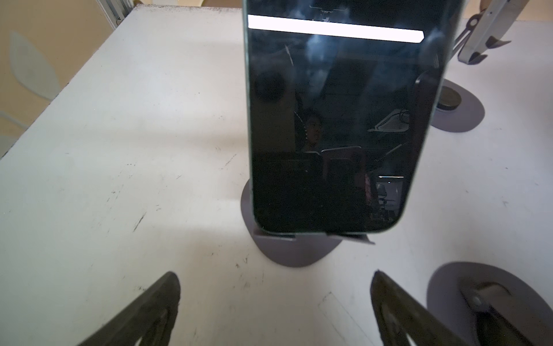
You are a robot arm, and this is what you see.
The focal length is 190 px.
Where does the phone lie, in inches, relative to the point between the gripper's closed fingertips? Use camera axes x right, y down, z forward. 1.0, -3.4, -1.1
